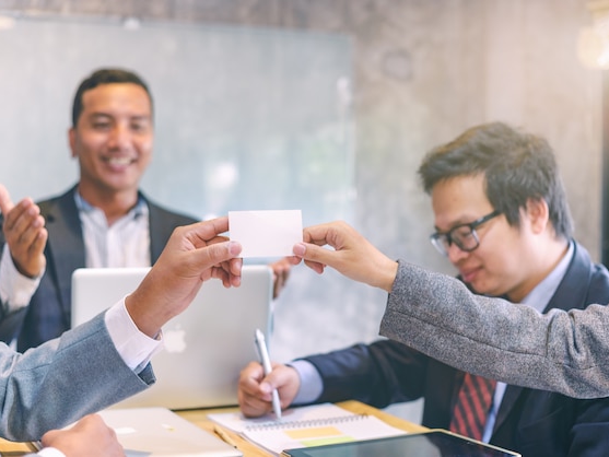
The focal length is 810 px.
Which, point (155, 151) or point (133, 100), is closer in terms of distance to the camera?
point (133, 100)

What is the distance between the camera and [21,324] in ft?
7.93

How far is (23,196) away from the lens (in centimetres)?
339

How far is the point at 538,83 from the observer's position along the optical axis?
3645 mm

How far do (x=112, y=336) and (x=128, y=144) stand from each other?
160 centimetres

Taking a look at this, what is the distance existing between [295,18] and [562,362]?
109 inches

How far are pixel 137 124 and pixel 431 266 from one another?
1.82m

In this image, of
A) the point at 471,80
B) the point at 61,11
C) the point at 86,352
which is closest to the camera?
the point at 86,352

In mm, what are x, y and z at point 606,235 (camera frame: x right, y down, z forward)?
(1232, 29, 3307)

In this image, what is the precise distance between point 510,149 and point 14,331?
1.48 meters

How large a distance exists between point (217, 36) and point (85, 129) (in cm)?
102

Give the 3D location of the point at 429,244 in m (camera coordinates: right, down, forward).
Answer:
(0.63, 0.08, 4.09)

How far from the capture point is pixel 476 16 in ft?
13.6

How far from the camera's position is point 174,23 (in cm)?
361

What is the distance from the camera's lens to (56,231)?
267 centimetres

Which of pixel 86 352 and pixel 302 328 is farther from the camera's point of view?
pixel 302 328

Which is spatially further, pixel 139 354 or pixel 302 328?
pixel 302 328

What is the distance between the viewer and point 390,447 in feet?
4.64

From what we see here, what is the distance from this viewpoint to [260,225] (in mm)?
1372

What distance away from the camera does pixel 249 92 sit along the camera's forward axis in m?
3.73

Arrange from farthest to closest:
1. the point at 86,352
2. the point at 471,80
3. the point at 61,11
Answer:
the point at 471,80 > the point at 61,11 > the point at 86,352

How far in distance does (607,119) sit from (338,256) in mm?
2268

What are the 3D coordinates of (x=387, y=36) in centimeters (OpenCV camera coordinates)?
(41, -94, 398)
